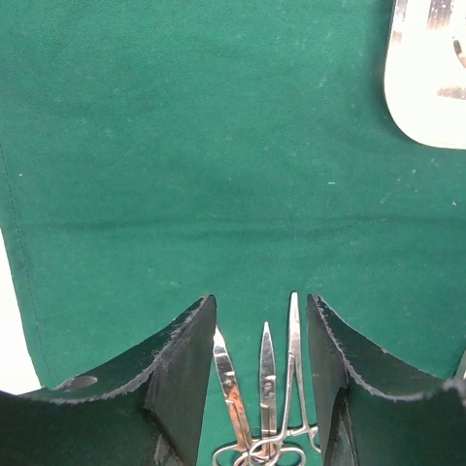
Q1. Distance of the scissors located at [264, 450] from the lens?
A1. 27.2 centimeters.

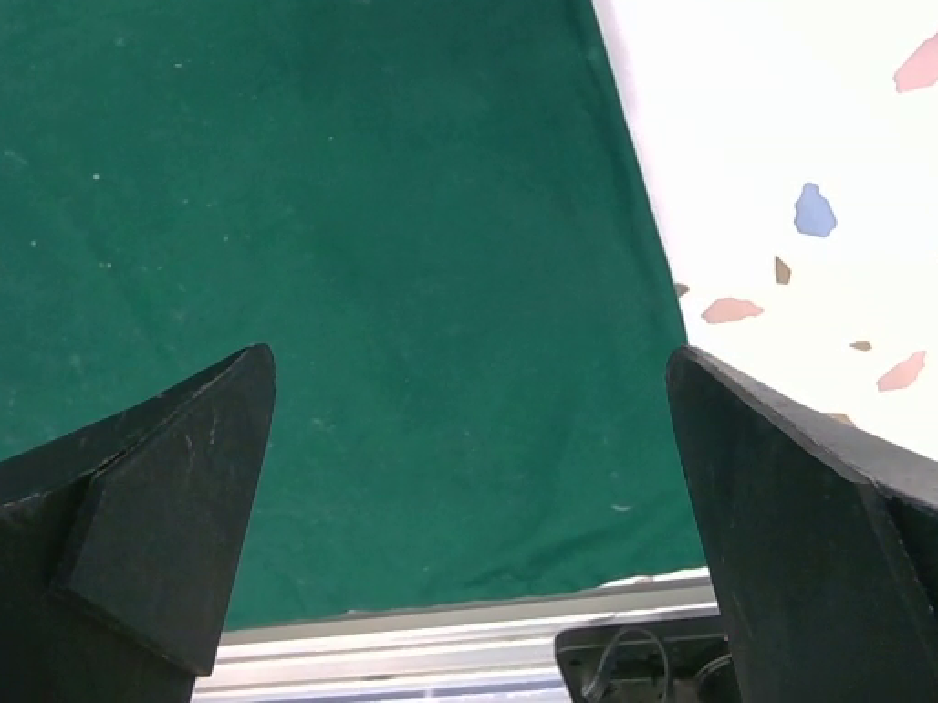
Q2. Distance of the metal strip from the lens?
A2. 38.5 centimeters.

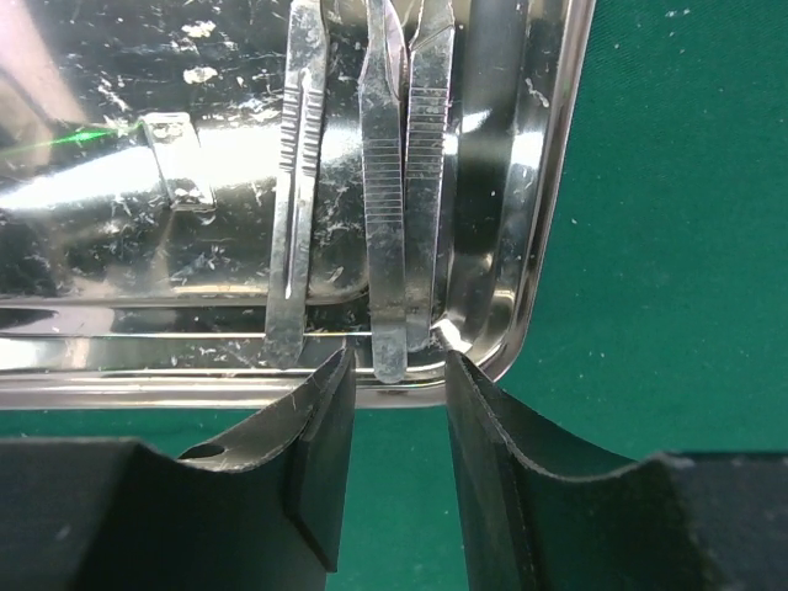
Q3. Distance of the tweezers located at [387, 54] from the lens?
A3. 10.9 centimeters.

